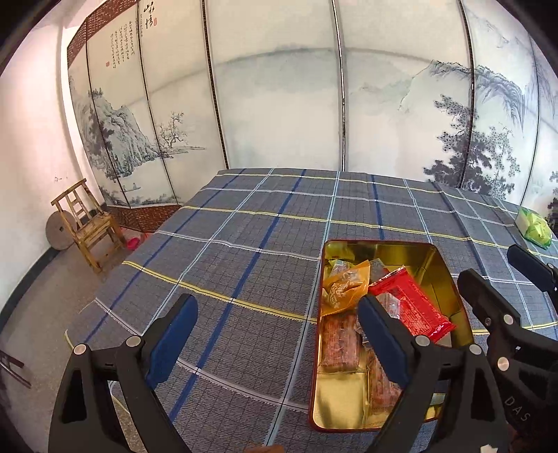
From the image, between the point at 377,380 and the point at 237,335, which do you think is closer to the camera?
the point at 377,380

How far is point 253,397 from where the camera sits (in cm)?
17.2

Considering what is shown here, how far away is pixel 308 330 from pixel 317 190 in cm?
36.4

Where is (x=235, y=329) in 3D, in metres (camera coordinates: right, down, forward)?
(-0.051, 0.112, 0.240)

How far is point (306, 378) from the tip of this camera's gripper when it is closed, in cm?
12.7

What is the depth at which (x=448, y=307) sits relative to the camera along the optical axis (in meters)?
0.20

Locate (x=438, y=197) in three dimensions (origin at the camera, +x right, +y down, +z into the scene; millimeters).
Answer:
(427, -106, 447)

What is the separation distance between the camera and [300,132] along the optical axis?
2.300 feet

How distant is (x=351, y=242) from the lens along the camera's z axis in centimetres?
27.7

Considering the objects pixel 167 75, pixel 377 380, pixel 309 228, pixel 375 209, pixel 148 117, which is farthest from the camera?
pixel 148 117

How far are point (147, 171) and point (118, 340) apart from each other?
117.9 centimetres

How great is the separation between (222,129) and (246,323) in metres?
0.78

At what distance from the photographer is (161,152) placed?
3.264 feet

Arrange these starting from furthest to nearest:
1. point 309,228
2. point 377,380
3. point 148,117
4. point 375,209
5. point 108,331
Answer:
point 148,117, point 375,209, point 309,228, point 108,331, point 377,380

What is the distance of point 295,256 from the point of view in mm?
333

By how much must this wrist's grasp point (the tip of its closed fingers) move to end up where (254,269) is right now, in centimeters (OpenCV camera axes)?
(-3.4, 1.3, 18.8)

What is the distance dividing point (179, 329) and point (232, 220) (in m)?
0.36

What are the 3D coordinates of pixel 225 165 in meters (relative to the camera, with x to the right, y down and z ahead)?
(-0.228, -0.314, 0.880)

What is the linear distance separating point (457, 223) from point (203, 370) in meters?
0.54

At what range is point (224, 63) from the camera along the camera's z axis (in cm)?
58.8

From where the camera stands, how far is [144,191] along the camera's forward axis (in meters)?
1.20

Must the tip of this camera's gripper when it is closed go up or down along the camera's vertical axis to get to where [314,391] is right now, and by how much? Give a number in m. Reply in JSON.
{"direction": "down", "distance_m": 0.087}

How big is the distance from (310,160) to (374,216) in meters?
0.44

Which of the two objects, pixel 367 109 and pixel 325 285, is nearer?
pixel 325 285

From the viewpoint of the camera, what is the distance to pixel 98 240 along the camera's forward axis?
1347 millimetres

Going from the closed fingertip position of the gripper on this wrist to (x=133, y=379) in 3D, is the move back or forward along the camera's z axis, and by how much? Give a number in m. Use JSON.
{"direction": "back", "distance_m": 0.085}

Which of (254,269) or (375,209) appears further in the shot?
(375,209)
